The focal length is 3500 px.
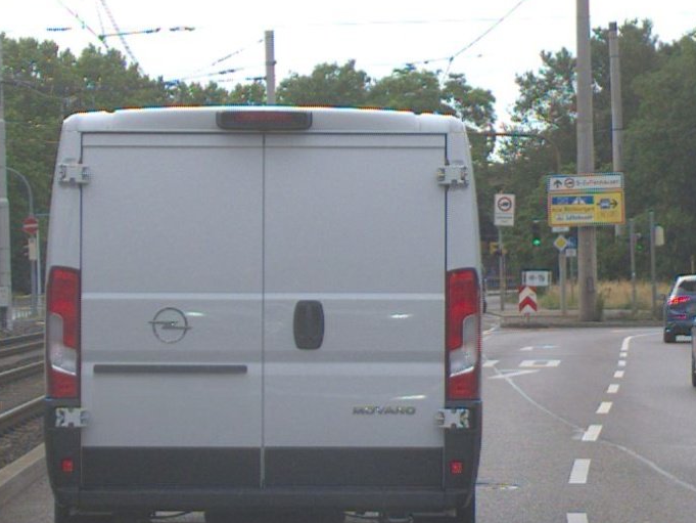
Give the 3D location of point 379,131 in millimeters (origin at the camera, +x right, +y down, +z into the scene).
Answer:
(142, -569, 15467)

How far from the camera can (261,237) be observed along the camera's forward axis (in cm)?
1543

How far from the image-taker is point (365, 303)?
15.4 meters

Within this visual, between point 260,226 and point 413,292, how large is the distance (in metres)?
0.73

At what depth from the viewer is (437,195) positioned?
1544 centimetres

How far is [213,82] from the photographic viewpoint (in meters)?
15.4

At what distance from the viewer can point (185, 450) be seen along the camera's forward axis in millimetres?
15421

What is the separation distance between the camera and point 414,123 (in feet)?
50.7

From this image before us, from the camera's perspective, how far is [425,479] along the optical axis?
15.4m

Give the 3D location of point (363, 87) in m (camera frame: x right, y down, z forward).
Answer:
(0.07, -0.76, 15.44)

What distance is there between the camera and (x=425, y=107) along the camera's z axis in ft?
50.8

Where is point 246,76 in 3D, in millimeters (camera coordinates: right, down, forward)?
(-446, -812, 15455)

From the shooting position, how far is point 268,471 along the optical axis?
50.6ft

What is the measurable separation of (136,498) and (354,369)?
1.11 m
